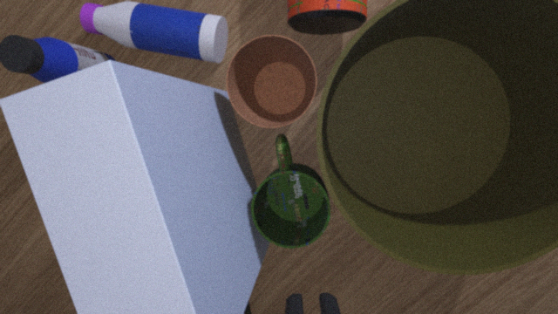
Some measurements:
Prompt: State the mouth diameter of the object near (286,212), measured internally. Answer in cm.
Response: Around 7 cm

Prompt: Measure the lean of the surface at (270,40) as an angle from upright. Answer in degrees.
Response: Around 6 degrees

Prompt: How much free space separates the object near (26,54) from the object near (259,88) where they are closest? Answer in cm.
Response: Around 14 cm

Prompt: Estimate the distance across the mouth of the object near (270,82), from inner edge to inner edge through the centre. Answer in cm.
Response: Around 8 cm

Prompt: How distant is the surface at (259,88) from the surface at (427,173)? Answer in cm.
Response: Around 20 cm

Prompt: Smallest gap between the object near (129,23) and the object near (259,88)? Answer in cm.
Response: Around 3 cm

